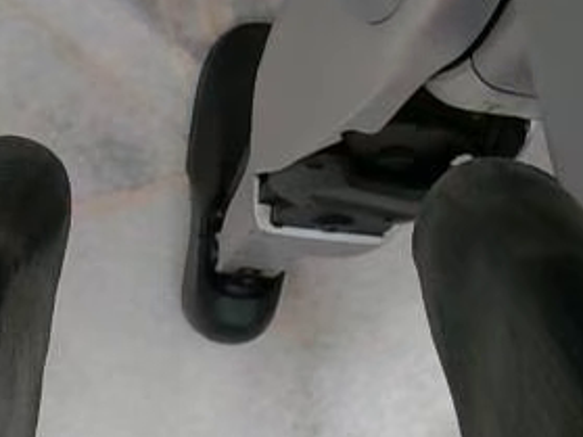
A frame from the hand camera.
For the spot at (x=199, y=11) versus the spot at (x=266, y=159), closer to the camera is the spot at (x=266, y=159).
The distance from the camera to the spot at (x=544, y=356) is three inches.
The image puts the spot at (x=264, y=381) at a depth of twenty-three inches.
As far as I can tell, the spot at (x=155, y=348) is twenty-two inches from the camera.
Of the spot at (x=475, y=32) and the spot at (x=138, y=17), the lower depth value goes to the spot at (x=475, y=32).
